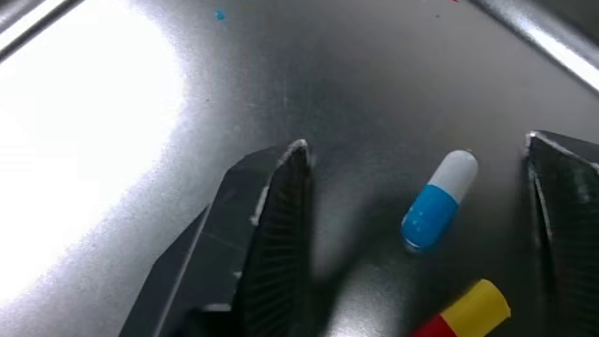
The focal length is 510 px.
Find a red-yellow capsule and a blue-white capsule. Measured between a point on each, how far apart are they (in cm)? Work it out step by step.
Red-yellow capsule: at (451, 333), depth ≈ 8.8 cm
Blue-white capsule: at (428, 219), depth ≈ 9.6 cm
Gap across the image ≈ 1.9 cm
Depth gap = 9.6 - 8.8 = 0.8 cm
Total distance = √(gap across the image² + depth gap²) = √(1.9² + 0.8²) = 2.1 cm
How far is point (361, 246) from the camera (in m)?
0.10
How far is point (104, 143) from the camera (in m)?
0.11
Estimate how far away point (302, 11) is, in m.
0.12
